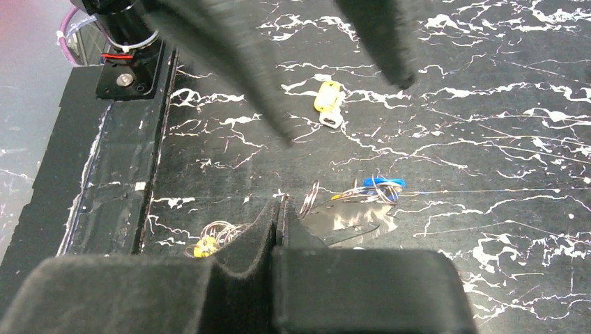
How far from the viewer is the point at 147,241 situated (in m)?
0.285

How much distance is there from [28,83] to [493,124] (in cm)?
56.4

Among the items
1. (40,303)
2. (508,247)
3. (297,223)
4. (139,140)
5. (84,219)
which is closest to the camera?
(40,303)

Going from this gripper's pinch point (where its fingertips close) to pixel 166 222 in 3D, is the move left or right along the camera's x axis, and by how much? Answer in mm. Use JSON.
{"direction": "left", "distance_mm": 118}

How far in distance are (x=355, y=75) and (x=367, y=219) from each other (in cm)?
18.3

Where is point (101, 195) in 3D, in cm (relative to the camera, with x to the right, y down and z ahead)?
(-20.0, 2.7, 30.8)

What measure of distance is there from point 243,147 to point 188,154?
60 millimetres

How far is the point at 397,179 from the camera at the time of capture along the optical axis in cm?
30.7

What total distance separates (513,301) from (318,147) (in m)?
0.224

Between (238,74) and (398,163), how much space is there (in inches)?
9.72

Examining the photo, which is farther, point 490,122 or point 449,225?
point 490,122

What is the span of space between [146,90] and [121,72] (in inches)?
1.88

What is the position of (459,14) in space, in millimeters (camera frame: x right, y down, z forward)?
(229, -218, 418)

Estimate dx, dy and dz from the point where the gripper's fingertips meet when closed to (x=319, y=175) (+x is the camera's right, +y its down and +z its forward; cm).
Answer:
(3.2, -1.3, 16.4)

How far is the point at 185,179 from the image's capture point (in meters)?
0.313

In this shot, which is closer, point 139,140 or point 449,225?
point 449,225

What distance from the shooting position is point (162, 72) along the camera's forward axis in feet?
1.243

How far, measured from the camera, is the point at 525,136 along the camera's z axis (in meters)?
0.329

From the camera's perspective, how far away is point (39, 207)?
0.301m

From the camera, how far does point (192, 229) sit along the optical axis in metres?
0.290

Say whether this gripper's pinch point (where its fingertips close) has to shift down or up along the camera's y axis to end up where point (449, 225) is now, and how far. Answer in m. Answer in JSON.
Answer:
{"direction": "down", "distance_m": 0.036}

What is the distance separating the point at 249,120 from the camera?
34.5 cm

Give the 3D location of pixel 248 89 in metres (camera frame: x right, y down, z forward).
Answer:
(-0.017, -0.028, 0.106)

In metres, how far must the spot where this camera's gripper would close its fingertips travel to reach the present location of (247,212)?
0.154

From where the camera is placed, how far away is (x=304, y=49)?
1.289 ft

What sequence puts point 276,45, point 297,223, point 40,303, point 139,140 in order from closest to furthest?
1. point 40,303
2. point 297,223
3. point 139,140
4. point 276,45

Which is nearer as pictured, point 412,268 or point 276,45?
point 412,268
